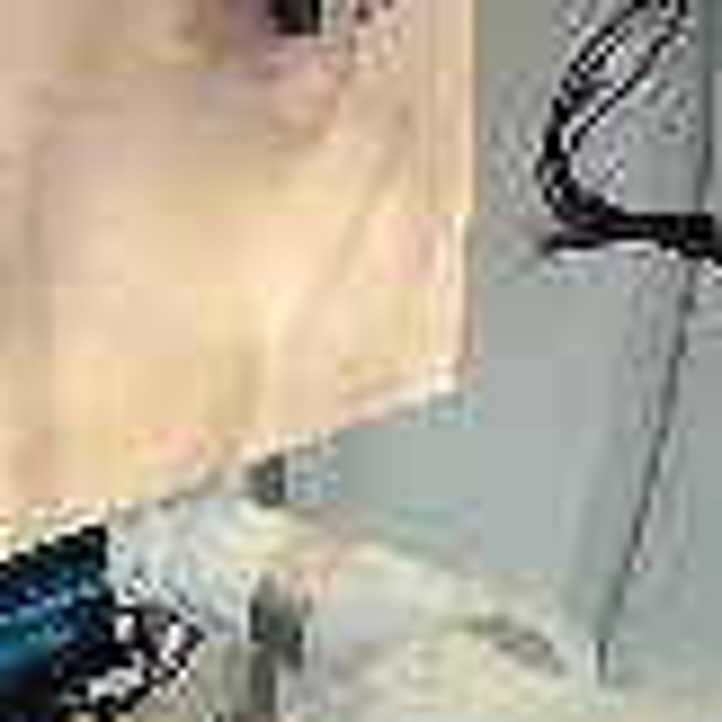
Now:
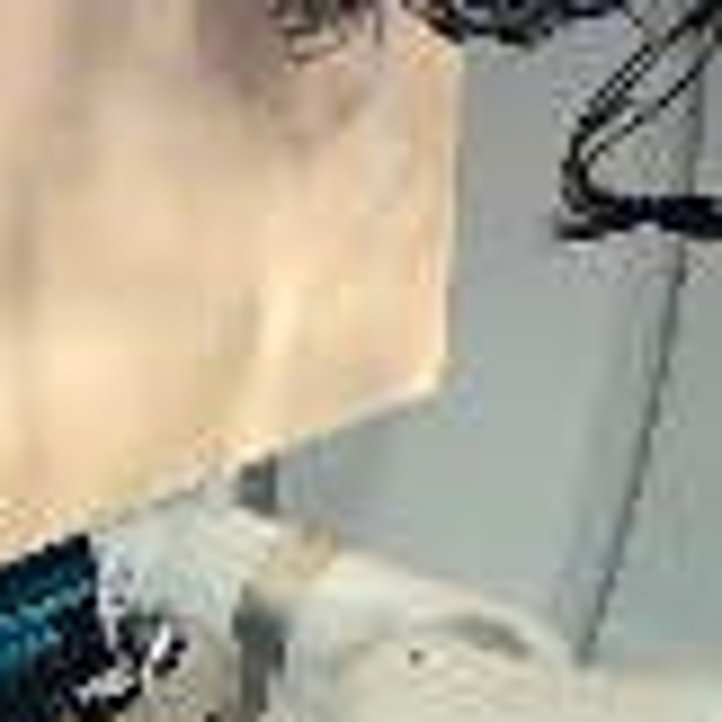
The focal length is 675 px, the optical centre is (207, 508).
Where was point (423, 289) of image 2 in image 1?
[438, 289]
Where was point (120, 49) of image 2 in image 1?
[119, 49]
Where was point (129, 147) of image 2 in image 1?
[131, 147]
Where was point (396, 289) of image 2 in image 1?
[409, 289]
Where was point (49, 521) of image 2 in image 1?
[58, 518]
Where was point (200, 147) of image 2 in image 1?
[204, 146]
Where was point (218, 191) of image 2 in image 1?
[222, 190]
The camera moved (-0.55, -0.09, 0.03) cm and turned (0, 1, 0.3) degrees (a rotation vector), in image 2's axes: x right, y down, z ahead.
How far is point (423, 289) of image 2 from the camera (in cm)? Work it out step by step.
Match in image 1: (438, 289)
Lens distortion: too large to triangulate
Depth by eye ~ 63.0 cm
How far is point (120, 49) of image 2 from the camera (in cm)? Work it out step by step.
Match in image 1: (119, 49)
Lens distortion: too large to triangulate
Depth by eye ~ 32.3 cm
